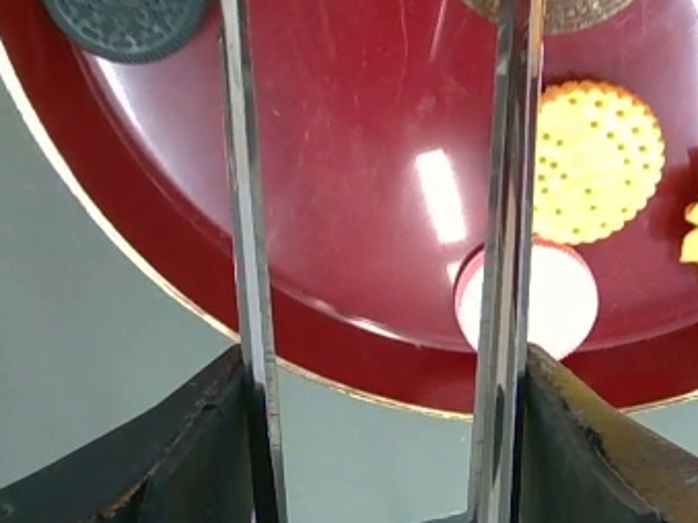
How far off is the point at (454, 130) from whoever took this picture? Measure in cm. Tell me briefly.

The depth at the point at (454, 130) is 23.8 cm.

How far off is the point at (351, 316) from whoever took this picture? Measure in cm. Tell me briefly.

The depth at the point at (351, 316) is 26.4 cm.

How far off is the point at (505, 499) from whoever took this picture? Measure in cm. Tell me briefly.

The depth at the point at (505, 499) is 13.4 cm.

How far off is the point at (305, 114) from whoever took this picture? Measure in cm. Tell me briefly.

The depth at the point at (305, 114) is 23.8 cm.

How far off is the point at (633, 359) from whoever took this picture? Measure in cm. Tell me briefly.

The depth at the point at (633, 359) is 25.9 cm.

